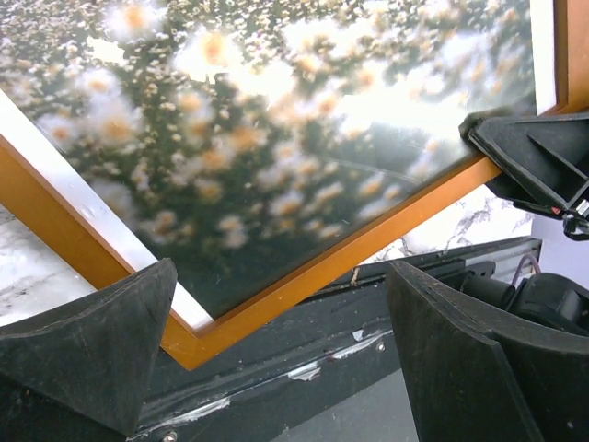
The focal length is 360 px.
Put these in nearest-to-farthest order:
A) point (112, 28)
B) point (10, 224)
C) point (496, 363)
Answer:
1. point (496, 363)
2. point (112, 28)
3. point (10, 224)

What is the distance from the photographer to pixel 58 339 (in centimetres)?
7.5

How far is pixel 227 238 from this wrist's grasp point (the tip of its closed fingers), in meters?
0.073

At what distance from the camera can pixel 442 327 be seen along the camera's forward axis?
9.3 centimetres

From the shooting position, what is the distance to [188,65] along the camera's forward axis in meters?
0.166

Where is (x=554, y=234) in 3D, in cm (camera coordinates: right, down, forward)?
(49.2, 1.7, 68.1)

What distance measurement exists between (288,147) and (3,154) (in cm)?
13.1

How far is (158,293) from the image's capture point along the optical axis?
130 millimetres

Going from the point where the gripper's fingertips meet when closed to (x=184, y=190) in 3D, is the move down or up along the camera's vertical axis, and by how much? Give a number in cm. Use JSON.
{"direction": "up", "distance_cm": 3.7}

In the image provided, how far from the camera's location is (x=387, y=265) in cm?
39.5

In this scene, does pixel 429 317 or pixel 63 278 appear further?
pixel 63 278

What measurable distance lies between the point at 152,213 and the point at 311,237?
96 mm

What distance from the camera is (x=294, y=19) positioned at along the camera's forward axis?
17.4 centimetres

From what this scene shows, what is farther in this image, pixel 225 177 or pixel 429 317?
pixel 225 177

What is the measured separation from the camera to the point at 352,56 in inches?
7.52

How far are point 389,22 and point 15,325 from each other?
0.205 meters

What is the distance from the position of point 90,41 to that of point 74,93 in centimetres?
2.3

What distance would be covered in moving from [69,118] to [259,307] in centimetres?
14.7

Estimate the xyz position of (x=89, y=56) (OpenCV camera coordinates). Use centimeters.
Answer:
(-8.8, -7.2, 15.2)

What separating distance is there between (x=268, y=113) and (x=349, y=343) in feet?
0.870

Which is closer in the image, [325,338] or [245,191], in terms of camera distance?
[245,191]

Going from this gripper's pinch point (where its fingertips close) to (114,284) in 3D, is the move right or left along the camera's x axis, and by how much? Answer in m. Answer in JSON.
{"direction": "left", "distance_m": 0.051}

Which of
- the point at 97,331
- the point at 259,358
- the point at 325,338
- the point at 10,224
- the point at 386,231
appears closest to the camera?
the point at 97,331

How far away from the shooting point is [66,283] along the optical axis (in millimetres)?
197

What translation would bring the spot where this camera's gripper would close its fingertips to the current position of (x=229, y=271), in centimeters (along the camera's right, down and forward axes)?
(-3.5, 0.9, 7.3)

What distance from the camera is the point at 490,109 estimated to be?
0.235 meters

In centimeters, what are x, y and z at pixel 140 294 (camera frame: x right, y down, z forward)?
(-5.0, 2.2, 11.5)
